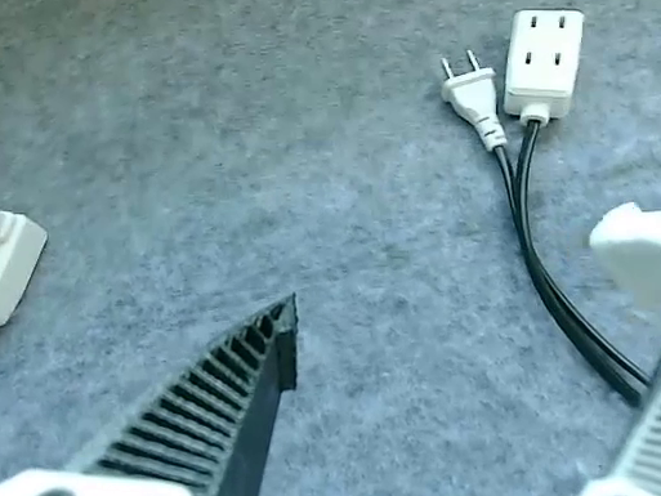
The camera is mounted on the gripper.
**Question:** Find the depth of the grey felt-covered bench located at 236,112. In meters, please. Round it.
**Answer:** Roughly 0.29 m from the viewpoint.

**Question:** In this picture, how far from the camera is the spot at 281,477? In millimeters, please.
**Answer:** Depth: 214 mm.

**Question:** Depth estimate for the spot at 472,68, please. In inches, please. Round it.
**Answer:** Close to 11 in.

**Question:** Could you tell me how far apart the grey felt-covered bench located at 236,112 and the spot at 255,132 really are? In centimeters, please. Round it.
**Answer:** About 2 cm.

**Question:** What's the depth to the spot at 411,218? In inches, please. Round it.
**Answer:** Estimated at 10 in.

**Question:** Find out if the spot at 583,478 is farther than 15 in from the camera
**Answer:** No

